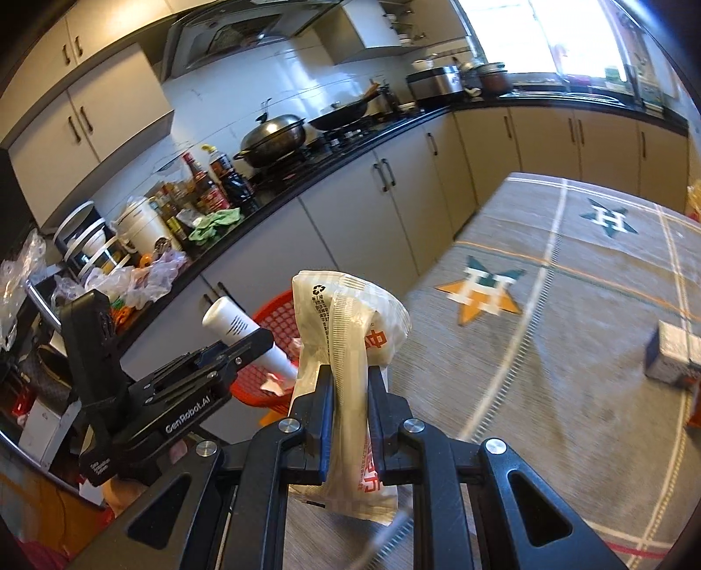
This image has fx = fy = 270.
So how far away from us is point (378, 280) in this picture? [inches] Leave out the unit. 45.6
Find the distance between point (378, 280) and point (440, 384). [inches] Leave out the unit. 37.8
Range to point (262, 85)? [inches] Leave out the unit. 39.9
I'm trying to tell which is farther from the camera, point (213, 100) or point (440, 384). point (213, 100)
Report the depth difference of point (262, 119) with respect to point (254, 354). [inches] Leave out the unit. 27.2
